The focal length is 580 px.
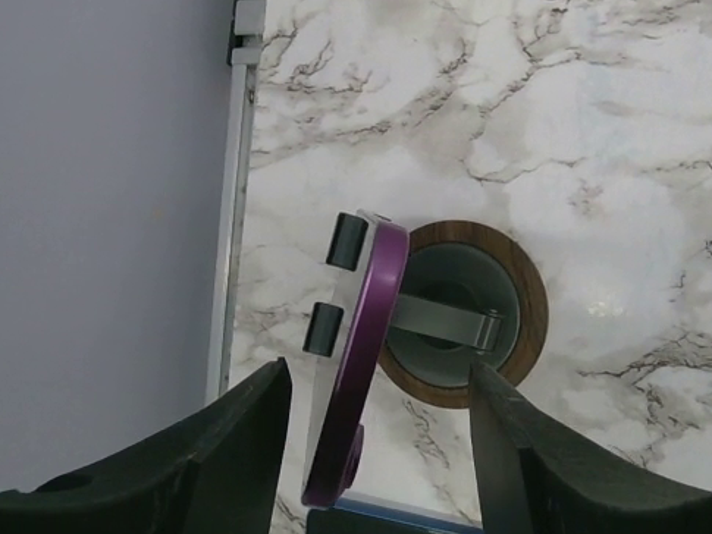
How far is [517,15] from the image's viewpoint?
27.9 cm

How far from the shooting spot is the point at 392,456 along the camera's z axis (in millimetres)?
299

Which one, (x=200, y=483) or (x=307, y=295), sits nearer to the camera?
(x=200, y=483)

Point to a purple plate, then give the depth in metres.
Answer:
(363, 371), 0.125 metres

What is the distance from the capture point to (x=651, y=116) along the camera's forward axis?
0.820ft

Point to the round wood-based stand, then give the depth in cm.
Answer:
[429,364], 28.1 cm

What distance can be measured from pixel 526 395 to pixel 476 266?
6.7cm

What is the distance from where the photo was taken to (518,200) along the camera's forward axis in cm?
27.5

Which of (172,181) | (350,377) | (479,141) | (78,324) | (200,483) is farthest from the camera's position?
(172,181)

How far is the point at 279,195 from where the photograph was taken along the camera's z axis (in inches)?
13.27

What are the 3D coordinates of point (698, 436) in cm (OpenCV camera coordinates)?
(14.9, 7.4, 23.4)

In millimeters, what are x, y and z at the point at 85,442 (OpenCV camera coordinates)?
(-148, 97, 322)

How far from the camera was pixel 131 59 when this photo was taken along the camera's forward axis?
1.092ft

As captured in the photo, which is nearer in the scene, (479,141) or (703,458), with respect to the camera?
(703,458)

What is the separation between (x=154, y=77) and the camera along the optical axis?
1.139 ft

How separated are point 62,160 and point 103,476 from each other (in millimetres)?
261

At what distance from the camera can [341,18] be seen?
0.32 m

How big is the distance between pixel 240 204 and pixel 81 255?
0.10 meters

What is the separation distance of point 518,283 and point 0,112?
24.7cm
